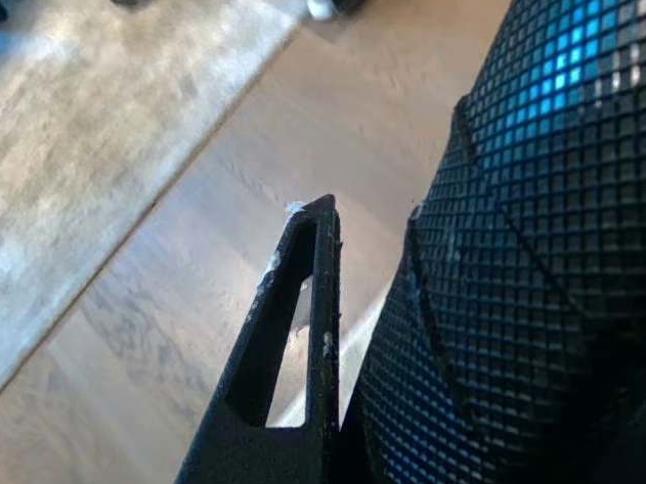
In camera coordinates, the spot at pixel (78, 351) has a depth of 165 cm.
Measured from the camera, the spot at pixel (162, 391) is 149 cm away.
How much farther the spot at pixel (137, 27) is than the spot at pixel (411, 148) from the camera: 62 cm.
